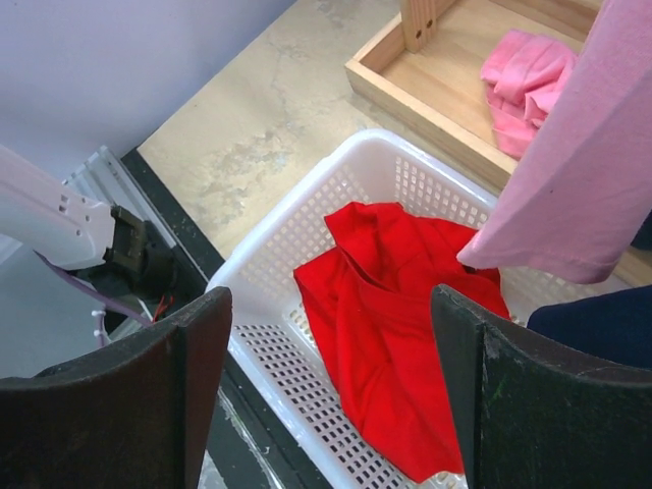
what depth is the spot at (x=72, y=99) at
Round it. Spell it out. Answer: sixty centimetres
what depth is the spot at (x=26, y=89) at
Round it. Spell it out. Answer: fifty-five centimetres
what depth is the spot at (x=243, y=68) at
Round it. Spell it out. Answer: sixty-six centimetres
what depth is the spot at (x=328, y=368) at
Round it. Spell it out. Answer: forty-three centimetres
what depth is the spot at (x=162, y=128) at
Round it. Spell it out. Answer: sixty-seven centimetres
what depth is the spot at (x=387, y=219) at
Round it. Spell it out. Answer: forty centimetres
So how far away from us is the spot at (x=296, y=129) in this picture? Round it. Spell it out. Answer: fifty-eight centimetres
